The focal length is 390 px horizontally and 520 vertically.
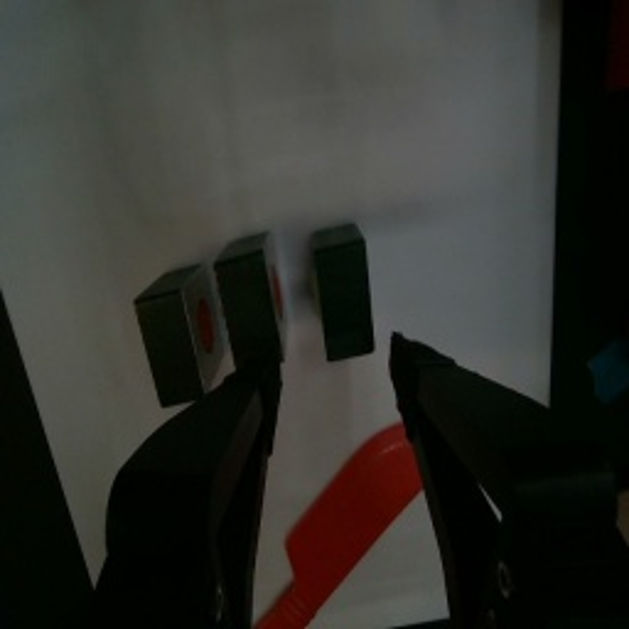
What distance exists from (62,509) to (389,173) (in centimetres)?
21.4

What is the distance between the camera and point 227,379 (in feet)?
0.370

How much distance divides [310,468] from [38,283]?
148 millimetres

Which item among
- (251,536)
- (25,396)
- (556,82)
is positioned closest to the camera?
(251,536)

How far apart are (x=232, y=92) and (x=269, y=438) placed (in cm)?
10.7

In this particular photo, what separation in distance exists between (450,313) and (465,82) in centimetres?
7.7

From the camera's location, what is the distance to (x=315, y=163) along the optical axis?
168mm

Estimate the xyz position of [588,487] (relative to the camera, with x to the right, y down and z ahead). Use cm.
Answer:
(5.0, 2.4, 7.1)

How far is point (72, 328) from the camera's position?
181 mm

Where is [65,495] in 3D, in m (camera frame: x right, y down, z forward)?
(-0.135, 0.072, 0.204)

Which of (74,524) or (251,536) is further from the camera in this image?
(74,524)

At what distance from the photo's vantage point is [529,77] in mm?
162

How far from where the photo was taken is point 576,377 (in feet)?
0.648

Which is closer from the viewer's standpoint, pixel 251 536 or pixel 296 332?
pixel 251 536

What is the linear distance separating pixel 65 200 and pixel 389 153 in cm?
14.3

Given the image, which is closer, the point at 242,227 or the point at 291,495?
the point at 242,227

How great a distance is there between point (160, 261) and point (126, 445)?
0.078 meters

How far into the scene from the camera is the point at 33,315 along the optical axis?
0.179 m

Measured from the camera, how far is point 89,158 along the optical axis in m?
0.164

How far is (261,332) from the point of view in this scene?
154 mm

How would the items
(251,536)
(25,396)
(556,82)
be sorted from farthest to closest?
(25,396)
(556,82)
(251,536)

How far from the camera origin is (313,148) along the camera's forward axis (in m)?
0.166

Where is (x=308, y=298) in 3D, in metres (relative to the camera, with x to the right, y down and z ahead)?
(-0.004, -0.006, 0.182)
